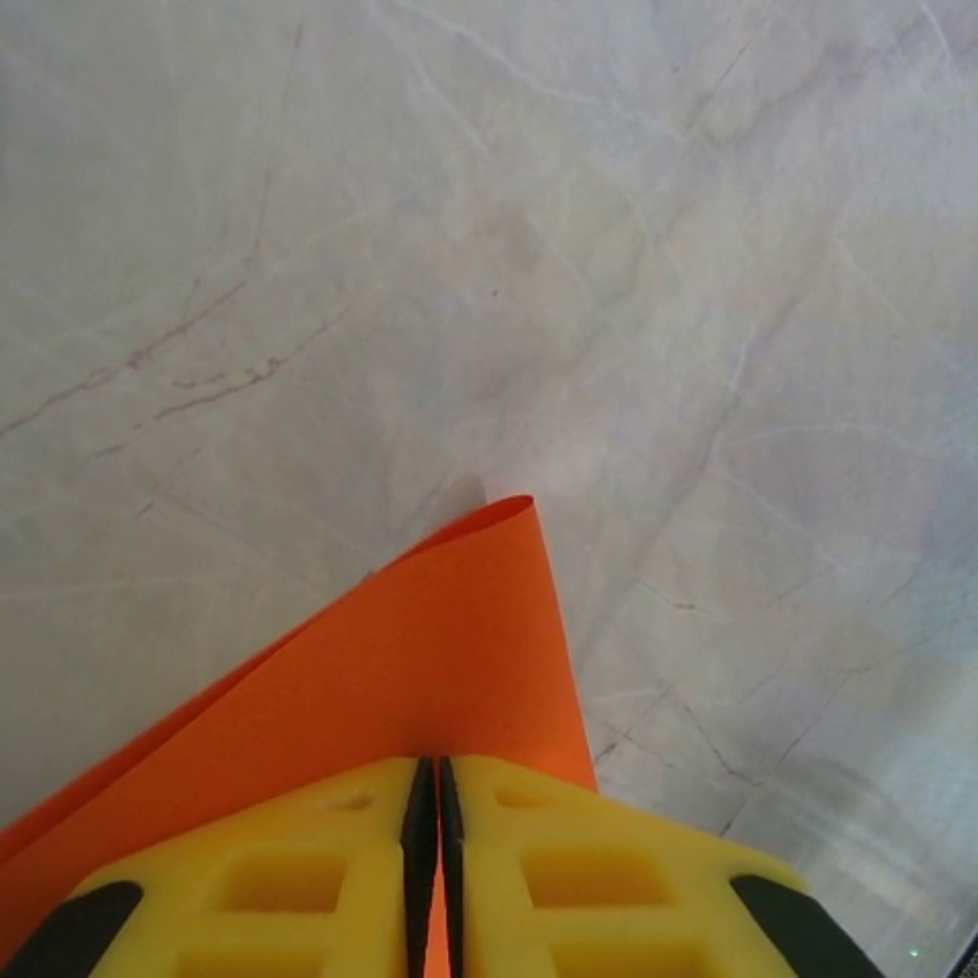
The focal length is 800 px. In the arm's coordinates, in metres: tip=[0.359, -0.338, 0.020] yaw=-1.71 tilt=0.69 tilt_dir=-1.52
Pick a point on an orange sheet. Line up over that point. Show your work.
Orange sheet: pixel (439, 657)
Spot straight below the gripper: (425, 790)
Error right in the picture ≈ 0.000 m
Error up in the picture ≈ 0.019 m
Picture right, in the arm's axes = (cos(yaw), sin(yaw)) = (cos(-1.71), sin(-1.71)) = (-0.139, -0.990)
Picture up, in the arm's axes = (-sin(yaw), cos(yaw)) = (0.990, -0.139)
Move = error right × picture right + error up × picture up = 0.000 × (-0.139, -0.990) + 0.019 × (0.990, -0.139) = (0.019, -0.003) m
Target = tip + move = (0.359, -0.338) + (0.019, -0.003) = (0.378, -0.341) m
Distance to move = √(0.019² + (-0.003)²) = 0.019 m
Lined up already (within 0.02 m)? 0.019 < 0.02, so yes
